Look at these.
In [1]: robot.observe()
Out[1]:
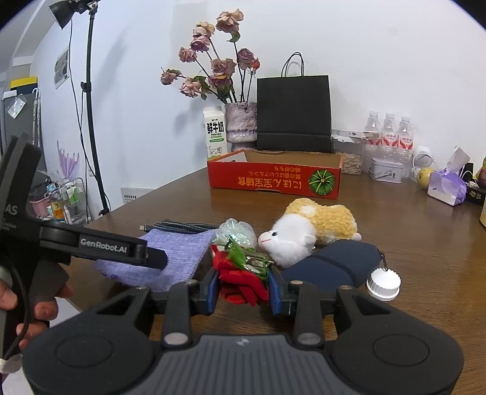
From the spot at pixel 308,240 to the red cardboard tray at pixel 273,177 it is 0.291m.
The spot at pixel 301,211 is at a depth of 0.284m.
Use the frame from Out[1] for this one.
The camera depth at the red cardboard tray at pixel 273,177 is 0.506m.
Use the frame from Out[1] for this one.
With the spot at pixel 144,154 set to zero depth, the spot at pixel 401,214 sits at -0.755m.
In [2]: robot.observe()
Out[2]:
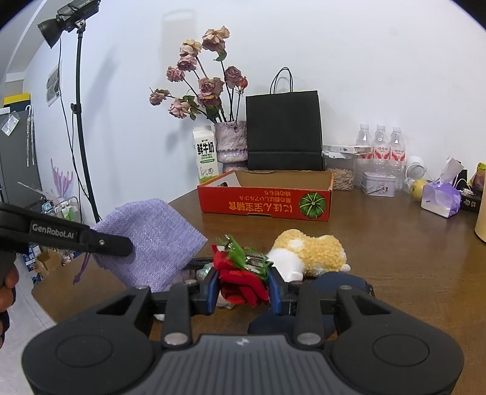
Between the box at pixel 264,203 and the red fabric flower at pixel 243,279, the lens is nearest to the red fabric flower.
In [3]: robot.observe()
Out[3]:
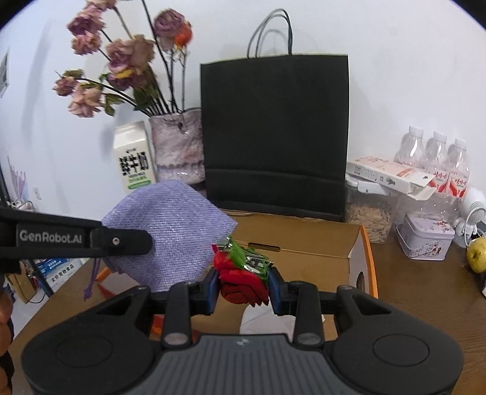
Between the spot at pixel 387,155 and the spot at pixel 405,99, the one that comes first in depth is the spot at pixel 405,99.
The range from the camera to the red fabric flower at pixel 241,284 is 0.125m.
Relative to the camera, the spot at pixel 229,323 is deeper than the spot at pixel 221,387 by 0.223m.
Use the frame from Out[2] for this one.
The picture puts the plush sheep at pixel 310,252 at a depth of 0.277m.
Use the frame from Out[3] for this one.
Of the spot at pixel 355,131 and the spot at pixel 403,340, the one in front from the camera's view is the spot at pixel 403,340.
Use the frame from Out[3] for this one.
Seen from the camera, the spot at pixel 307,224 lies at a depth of 0.349m.
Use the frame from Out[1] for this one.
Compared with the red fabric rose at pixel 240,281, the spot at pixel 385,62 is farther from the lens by 0.413m.
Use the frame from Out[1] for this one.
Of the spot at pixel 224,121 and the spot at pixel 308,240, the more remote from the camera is the spot at pixel 224,121.
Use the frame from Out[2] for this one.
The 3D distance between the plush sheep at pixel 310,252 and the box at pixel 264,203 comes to 0.250m.
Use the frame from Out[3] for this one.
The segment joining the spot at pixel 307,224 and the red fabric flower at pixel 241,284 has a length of 0.248m.
